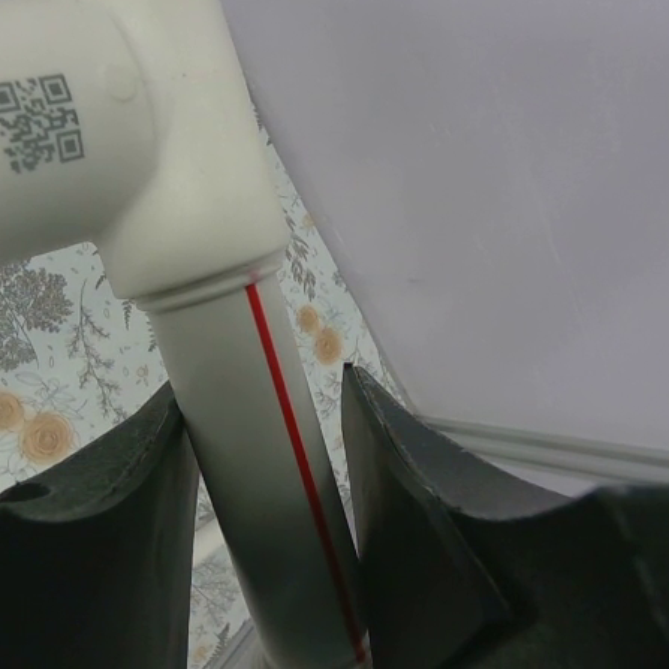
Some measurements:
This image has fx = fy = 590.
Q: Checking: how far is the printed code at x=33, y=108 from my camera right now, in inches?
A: Its depth is about 3.0 in.
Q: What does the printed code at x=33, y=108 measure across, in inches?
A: I'd say 0.4 in.
